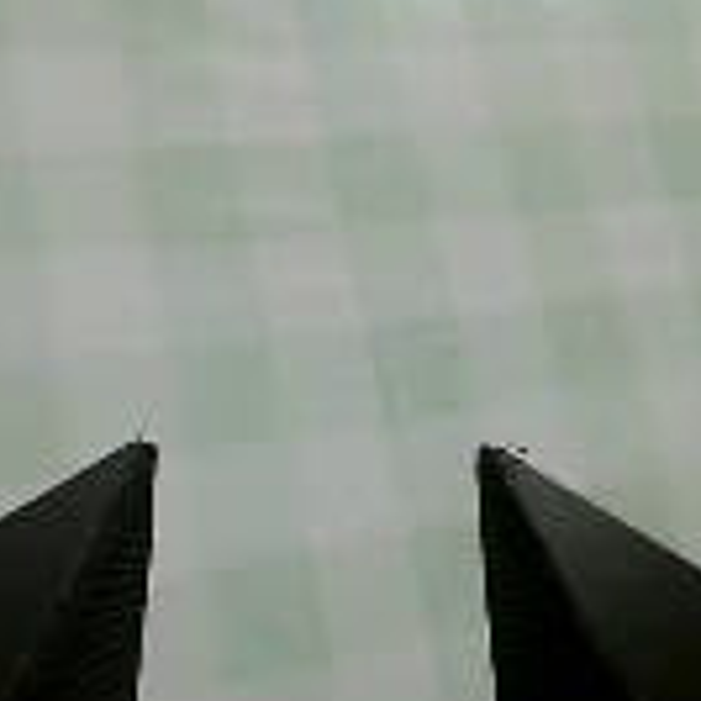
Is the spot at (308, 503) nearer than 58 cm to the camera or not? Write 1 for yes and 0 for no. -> 1
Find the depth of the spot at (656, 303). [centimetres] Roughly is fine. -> 53 cm
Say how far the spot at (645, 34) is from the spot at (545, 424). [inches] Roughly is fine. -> 8 in
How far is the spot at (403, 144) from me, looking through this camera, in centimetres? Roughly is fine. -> 51 cm
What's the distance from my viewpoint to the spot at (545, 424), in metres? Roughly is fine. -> 0.50 m
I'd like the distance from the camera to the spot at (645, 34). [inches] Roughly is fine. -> 23 in
